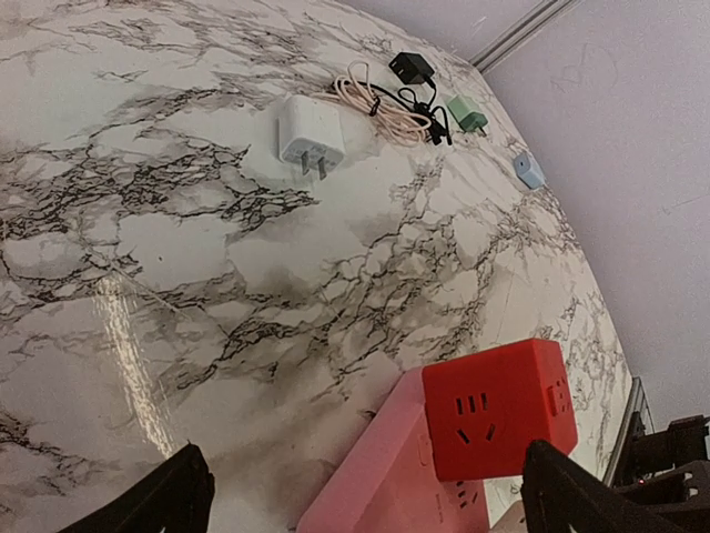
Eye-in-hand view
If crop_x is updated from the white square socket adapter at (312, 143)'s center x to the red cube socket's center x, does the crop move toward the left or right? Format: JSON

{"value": "right"}

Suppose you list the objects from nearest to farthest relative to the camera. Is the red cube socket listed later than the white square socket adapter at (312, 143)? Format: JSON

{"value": "no"}

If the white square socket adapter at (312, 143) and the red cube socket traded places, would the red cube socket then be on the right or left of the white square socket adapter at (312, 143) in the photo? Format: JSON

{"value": "left"}

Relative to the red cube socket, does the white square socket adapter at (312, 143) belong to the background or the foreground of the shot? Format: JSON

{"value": "the background"}

